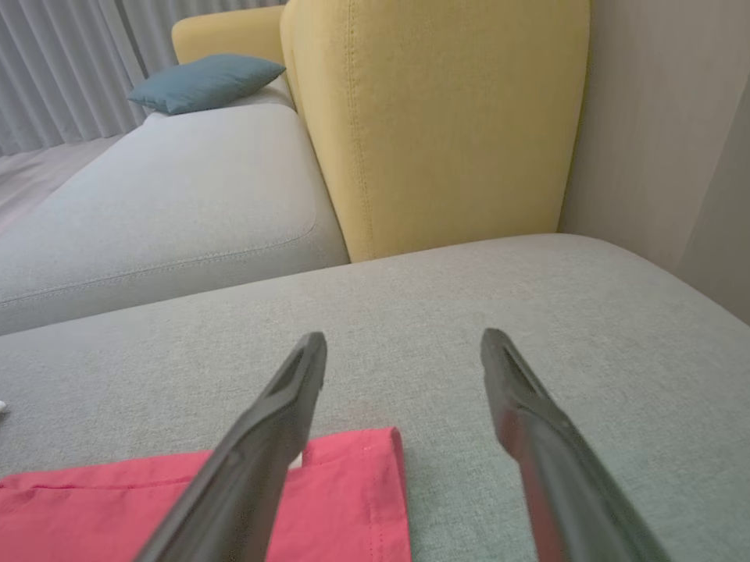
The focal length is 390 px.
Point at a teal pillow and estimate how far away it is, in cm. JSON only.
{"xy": [198, 87], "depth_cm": 133.1}
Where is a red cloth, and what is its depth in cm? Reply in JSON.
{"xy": [76, 513], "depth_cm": 18.6}
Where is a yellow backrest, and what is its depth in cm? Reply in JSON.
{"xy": [437, 83], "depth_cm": 39.9}
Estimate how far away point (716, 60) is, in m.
0.328
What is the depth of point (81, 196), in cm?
65.0
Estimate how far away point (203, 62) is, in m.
1.472
